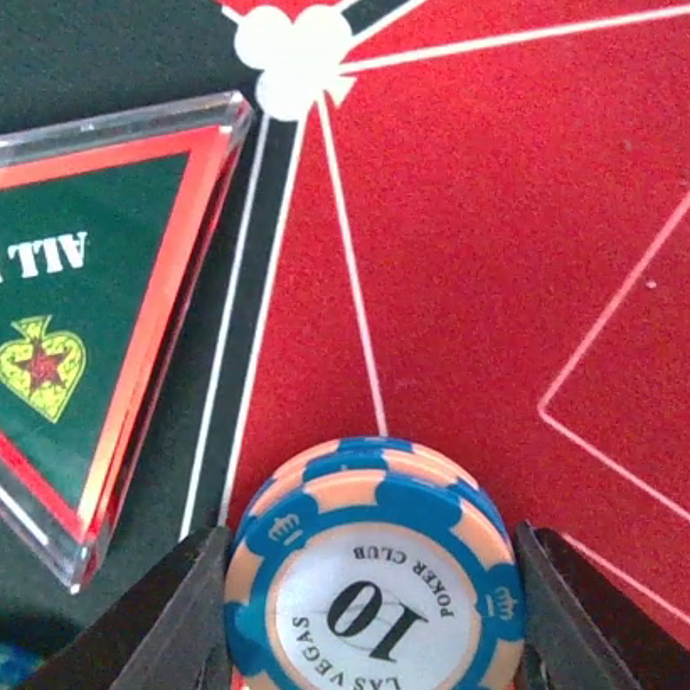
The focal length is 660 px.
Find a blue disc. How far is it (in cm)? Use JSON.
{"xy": [376, 598], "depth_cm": 8.5}
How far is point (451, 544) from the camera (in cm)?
8.3
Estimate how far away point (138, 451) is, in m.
0.095
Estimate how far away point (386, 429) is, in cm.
9.5
